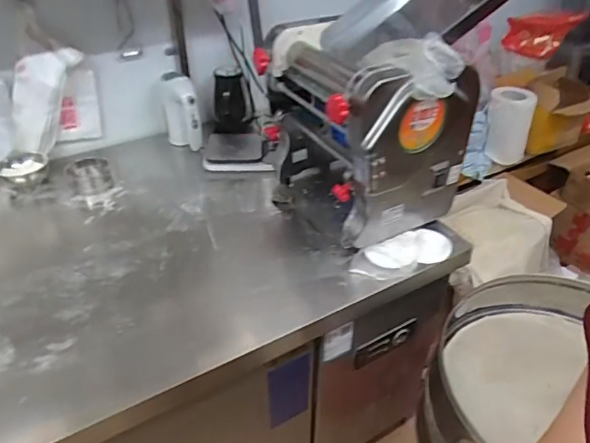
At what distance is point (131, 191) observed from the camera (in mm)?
1146

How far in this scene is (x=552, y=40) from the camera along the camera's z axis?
150.8 cm

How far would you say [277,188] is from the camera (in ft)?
3.830

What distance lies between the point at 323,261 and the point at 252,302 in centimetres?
17.5

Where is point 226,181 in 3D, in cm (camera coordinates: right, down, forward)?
(-16.7, -9.8, 117.2)

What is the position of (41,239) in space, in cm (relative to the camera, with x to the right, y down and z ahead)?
(-59.3, 4.2, 112.8)

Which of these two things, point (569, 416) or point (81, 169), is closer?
point (569, 416)

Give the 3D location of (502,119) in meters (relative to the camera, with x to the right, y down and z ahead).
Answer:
(0.586, -0.287, 1.365)

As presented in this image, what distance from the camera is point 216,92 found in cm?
134.8

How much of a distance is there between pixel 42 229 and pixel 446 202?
2.988 feet

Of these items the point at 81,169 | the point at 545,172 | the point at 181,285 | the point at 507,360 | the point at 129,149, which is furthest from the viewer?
the point at 545,172

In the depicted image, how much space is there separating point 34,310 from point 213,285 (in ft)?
0.998

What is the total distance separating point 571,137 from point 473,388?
0.950 meters

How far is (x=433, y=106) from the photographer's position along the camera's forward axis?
753 millimetres

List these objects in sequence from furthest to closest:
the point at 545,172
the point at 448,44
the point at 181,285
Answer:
the point at 545,172
the point at 181,285
the point at 448,44

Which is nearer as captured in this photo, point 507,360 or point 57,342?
point 57,342

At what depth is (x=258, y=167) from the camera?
119.1cm

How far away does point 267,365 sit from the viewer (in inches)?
32.98

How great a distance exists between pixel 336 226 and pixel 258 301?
26.7cm

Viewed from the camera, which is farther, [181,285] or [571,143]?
[571,143]

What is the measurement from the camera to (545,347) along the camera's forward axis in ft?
3.393

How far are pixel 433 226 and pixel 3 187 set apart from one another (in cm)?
95.8

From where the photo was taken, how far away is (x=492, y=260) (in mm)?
1258
